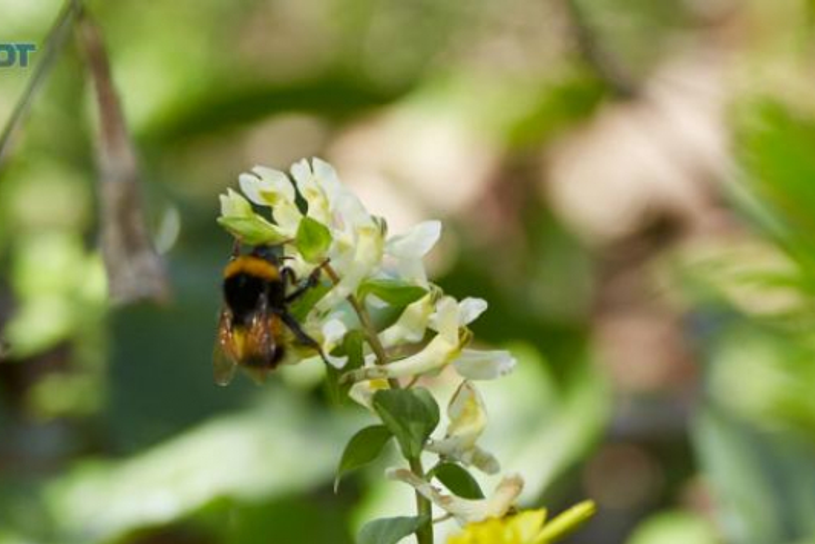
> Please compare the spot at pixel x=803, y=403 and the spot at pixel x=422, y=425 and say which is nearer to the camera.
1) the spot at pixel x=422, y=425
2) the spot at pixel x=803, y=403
1
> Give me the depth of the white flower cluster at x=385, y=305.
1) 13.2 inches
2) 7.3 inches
1
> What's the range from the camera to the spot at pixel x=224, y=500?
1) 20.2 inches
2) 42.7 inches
1
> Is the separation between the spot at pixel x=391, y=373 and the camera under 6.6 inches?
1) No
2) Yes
1
